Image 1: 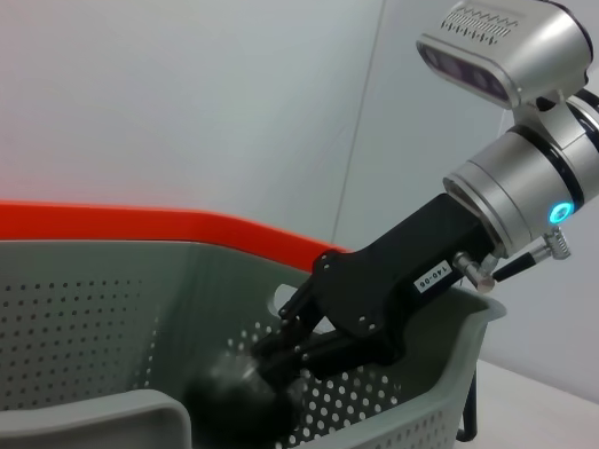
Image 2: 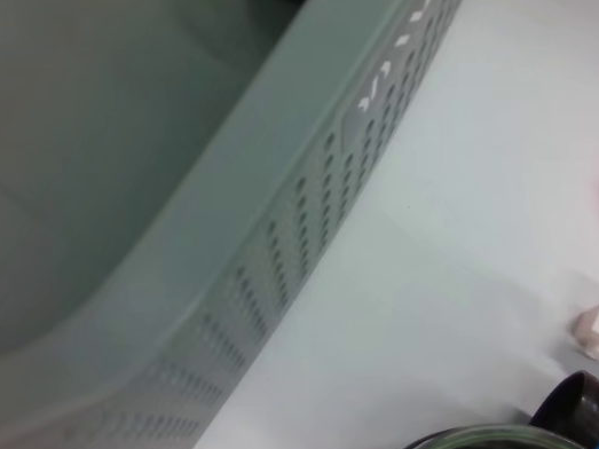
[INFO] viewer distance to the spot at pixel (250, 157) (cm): 8.2
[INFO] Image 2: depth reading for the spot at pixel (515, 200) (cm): 24.8
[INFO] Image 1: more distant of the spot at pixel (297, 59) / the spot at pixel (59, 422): spot at pixel (297, 59)
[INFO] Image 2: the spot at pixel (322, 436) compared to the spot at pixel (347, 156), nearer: spot at pixel (347, 156)
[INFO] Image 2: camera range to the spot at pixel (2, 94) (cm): 25.7
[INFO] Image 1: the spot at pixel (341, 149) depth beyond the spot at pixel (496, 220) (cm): 31.6
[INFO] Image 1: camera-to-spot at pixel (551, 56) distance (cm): 33.9
